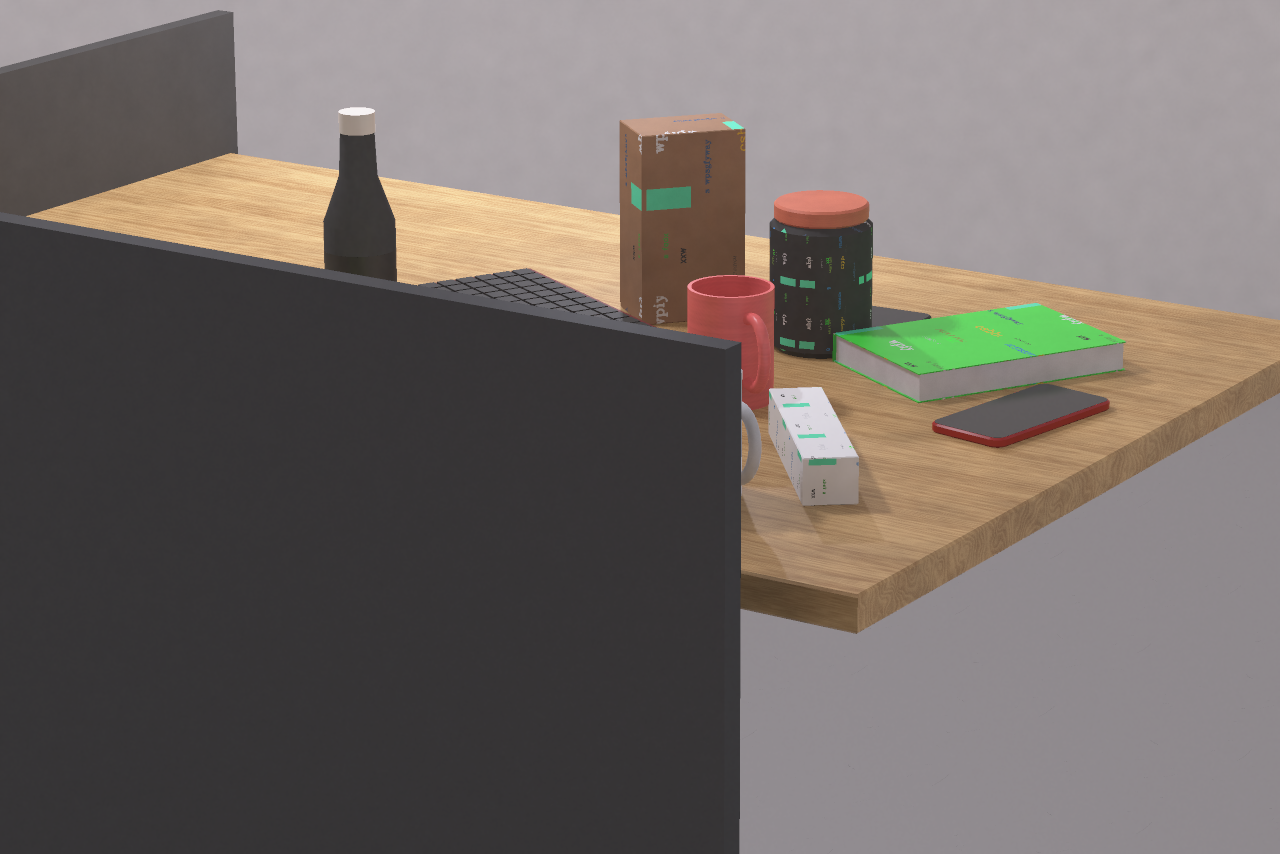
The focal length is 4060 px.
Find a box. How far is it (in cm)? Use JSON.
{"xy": [678, 209], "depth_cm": 354.4}
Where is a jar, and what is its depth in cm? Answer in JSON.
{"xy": [820, 269], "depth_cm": 343.4}
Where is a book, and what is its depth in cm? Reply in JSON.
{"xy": [978, 352], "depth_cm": 339.0}
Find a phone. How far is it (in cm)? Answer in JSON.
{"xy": [1020, 415], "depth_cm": 327.6}
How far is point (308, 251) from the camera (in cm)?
381.4
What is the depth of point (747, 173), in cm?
658.2
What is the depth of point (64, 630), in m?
3.062
